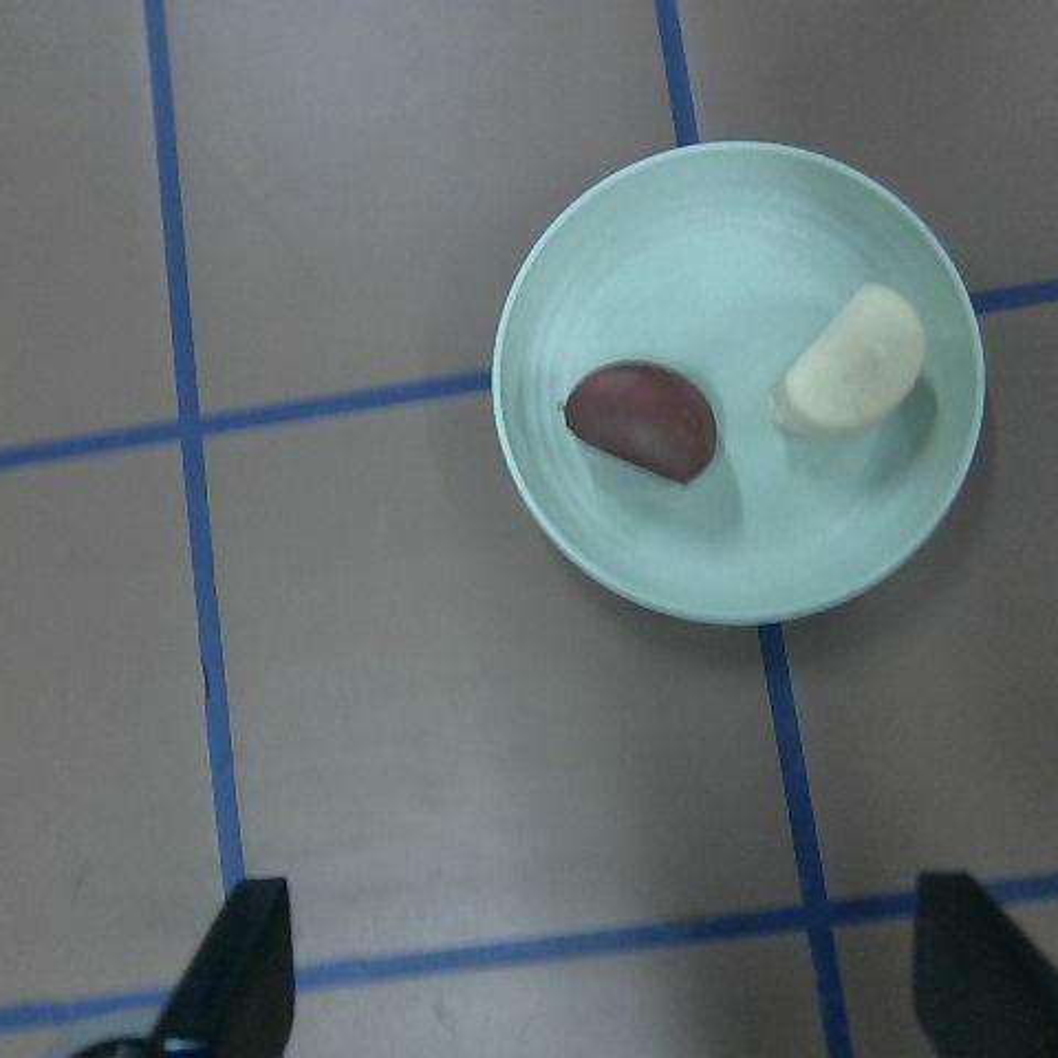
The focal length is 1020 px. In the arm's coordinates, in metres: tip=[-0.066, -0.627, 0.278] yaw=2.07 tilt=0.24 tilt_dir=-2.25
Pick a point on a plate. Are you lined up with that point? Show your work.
Plate: pixel (710, 258)
Where the gripper would land: (609, 743)
Gap right in the image ≈ 0.049 m
Gap up in the image ≈ 0.209 m
Image right, in the arm's axes = (cos(yaw), sin(yaw)) = (cos(2.07), sin(2.07)) = (-0.479, 0.878)
Image up, in the arm's axes = (-sin(yaw), cos(yaw)) = (-0.878, -0.479)
Move = gap right × image right + gap up × image up = 0.049 × (-0.479, 0.878) + 0.209 × (-0.878, -0.479) = (-0.207, -0.057) m
Target = tip + move = (-0.066, -0.627) + (-0.207, -0.057) = (-0.273, -0.684) m
Length of the move = √((-0.207)² + (-0.057)²) = 0.215 m
Lined up (within 0.02 m)? 0.215 ≥ 0.02, so no
